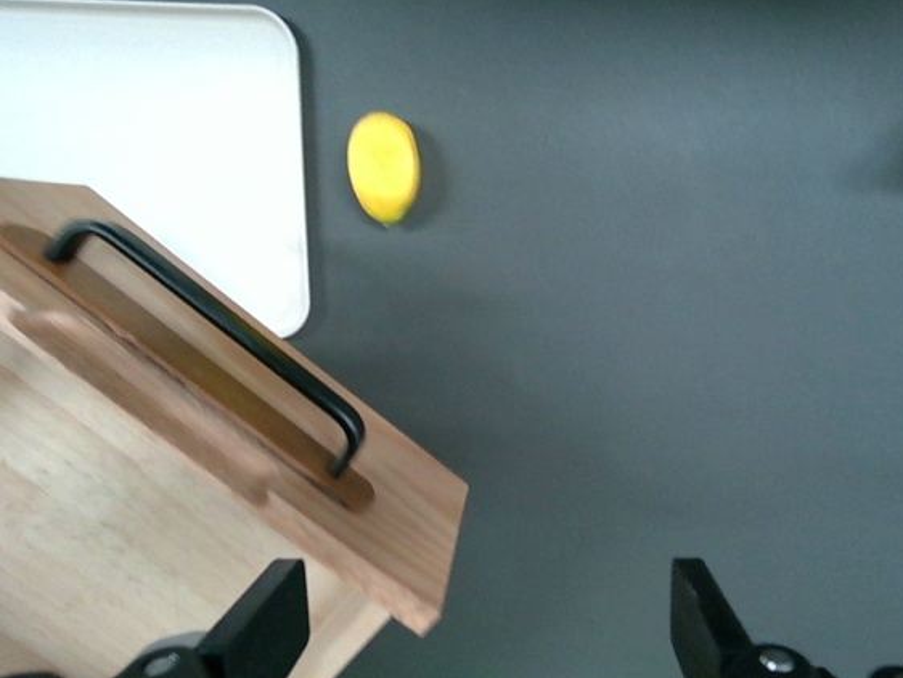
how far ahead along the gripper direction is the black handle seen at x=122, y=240 8.0 centimetres
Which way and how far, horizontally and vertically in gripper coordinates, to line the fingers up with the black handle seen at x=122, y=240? 13.6 centimetres left; 8.6 centimetres up
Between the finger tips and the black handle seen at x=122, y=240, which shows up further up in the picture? the black handle seen at x=122, y=240
